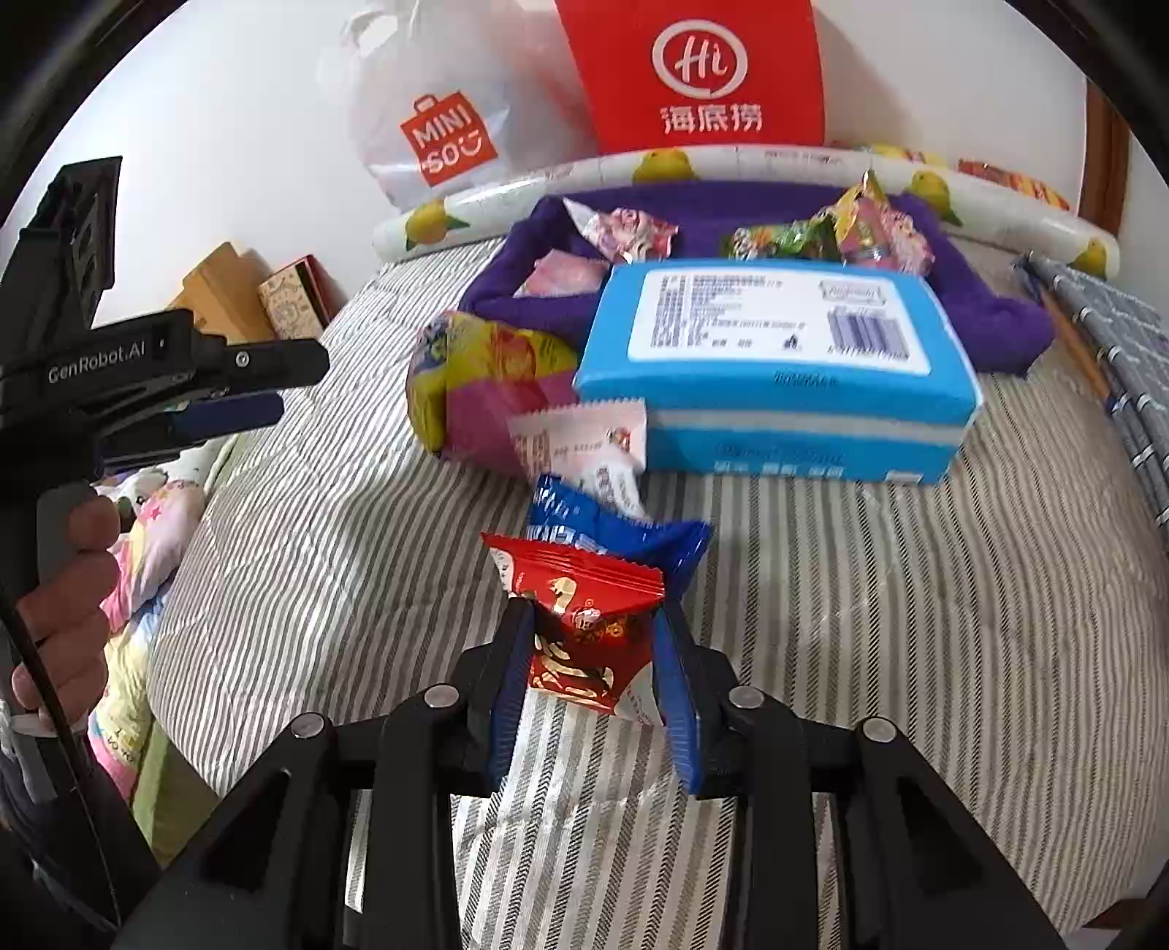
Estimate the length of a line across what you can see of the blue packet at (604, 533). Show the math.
Physical span ≈ 5.9 cm
Edges: (529, 510), (697, 562)
Apparent span = √((697 - 529)² + (562 - 510)²) = 176 px
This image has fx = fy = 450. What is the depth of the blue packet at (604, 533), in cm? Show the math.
Distance = focal length × physical span / apparent span = 450 × 5.9 / 176 = 15.1 cm
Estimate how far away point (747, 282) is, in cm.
16.7
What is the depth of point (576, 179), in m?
0.335
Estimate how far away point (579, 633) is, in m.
0.120
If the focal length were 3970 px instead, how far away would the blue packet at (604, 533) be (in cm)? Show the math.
Distance = focal length × physical span / apparent span = 3970 × 5.9 / 176 = 133.1 cm
